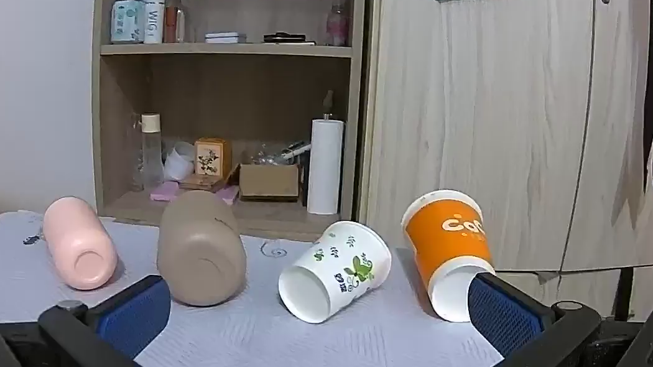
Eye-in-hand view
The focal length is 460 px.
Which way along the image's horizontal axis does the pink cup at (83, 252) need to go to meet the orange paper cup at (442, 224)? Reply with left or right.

right

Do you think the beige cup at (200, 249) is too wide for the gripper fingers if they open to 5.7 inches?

no

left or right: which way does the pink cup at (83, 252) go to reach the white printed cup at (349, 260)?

right

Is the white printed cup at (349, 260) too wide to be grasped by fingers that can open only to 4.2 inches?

no

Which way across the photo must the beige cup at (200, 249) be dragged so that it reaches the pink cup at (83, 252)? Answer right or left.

left

